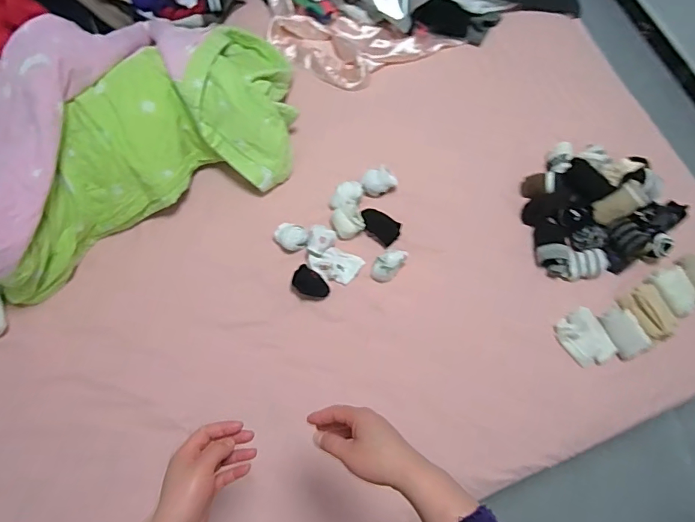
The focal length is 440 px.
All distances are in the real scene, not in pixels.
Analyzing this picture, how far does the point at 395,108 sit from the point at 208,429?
0.87 meters

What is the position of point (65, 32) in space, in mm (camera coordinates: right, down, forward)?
(-532, -431, 837)

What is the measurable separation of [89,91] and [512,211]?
0.91 metres

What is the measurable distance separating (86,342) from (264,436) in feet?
1.38

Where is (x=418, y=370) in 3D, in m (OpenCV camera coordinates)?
(0.151, 0.232, 0.943)

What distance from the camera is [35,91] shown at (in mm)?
787

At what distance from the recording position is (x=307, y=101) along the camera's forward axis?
3.558ft

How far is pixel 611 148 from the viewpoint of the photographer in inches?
40.84

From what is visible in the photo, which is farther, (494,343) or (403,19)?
(403,19)

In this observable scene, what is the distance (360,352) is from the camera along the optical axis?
951 millimetres

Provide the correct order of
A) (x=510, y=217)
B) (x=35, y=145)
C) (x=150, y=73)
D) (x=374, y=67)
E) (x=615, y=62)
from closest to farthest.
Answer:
(x=35, y=145)
(x=150, y=73)
(x=510, y=217)
(x=374, y=67)
(x=615, y=62)

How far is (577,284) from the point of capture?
0.95m

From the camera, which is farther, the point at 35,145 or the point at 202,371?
the point at 202,371

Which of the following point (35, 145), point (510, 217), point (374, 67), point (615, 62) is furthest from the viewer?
point (615, 62)

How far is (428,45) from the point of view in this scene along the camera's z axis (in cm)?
114.4

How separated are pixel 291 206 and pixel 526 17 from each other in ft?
2.83

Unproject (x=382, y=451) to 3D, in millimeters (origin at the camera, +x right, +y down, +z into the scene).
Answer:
(34, 190, 443)

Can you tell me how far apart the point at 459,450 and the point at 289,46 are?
3.360 ft

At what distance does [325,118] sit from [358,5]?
306mm

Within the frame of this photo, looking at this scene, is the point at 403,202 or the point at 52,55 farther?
the point at 403,202

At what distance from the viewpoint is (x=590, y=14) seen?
6.801 ft

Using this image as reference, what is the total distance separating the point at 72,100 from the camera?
0.83 metres

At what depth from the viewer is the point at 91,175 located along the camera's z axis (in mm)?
856
